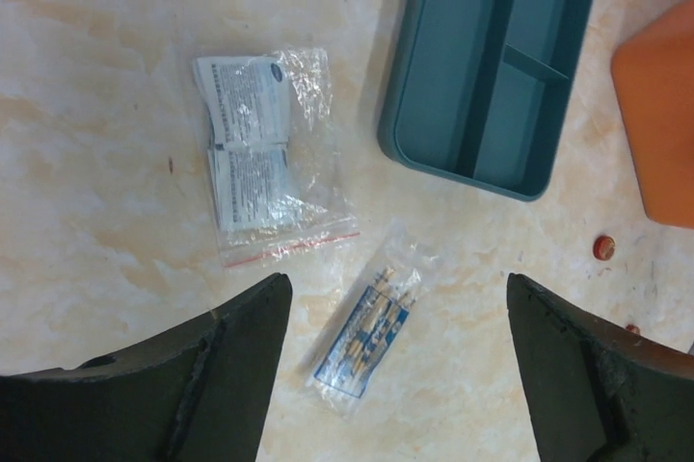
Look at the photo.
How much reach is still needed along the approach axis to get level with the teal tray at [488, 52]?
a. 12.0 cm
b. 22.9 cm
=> b
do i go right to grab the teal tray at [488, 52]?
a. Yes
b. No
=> a
